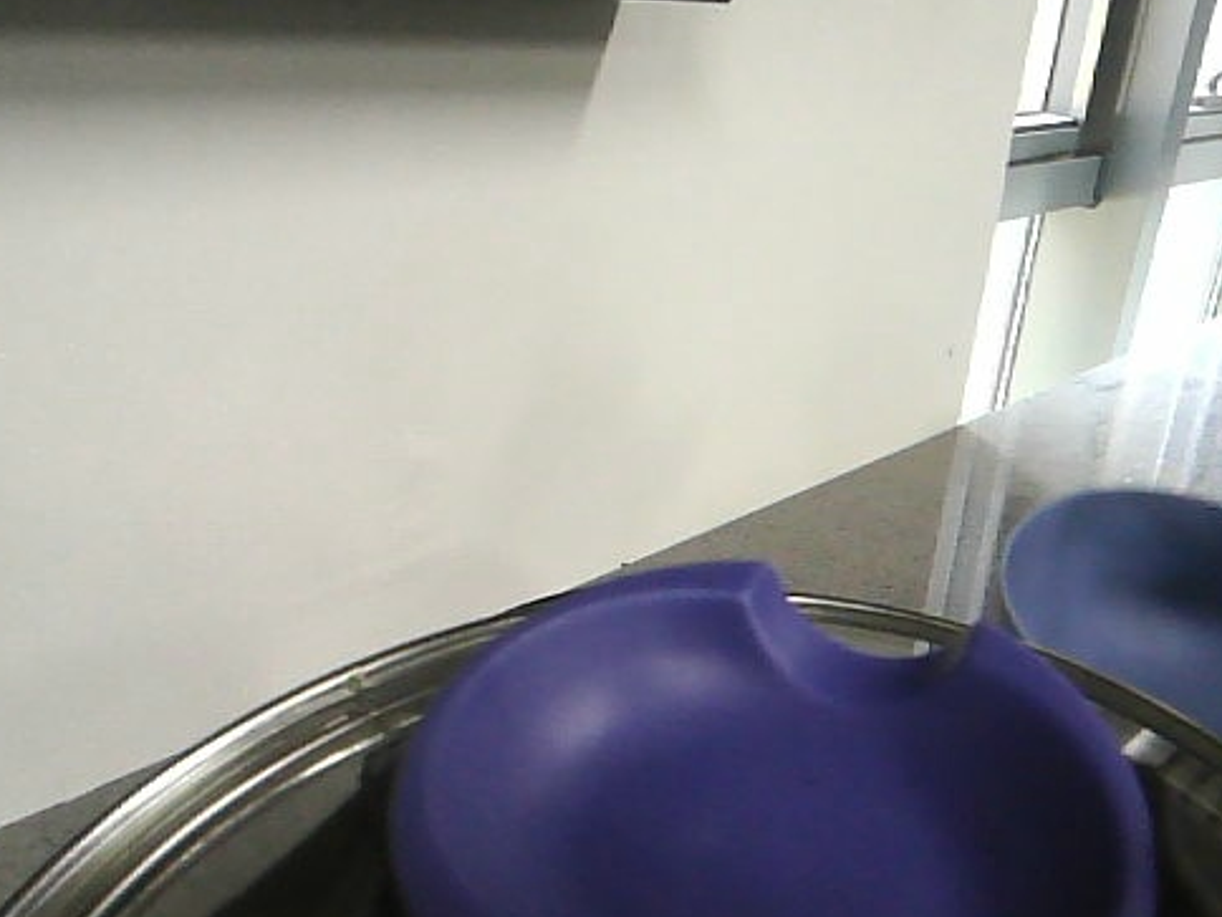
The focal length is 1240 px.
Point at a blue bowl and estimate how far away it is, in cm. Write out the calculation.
Pixel: (753, 872)
Endpoints: (394, 837), (1151, 857)
Span in pixels = √((1151 − 394)² + (857 − 837)²) = 757 px
Physical span ≈ 5.8 cm
Depth = focal length × physical span ÷ span in pixels = 1240 × 5.8 ÷ 757 = 9.5 cm
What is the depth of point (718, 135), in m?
0.602
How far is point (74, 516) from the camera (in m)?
0.427
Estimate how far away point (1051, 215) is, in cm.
162.2
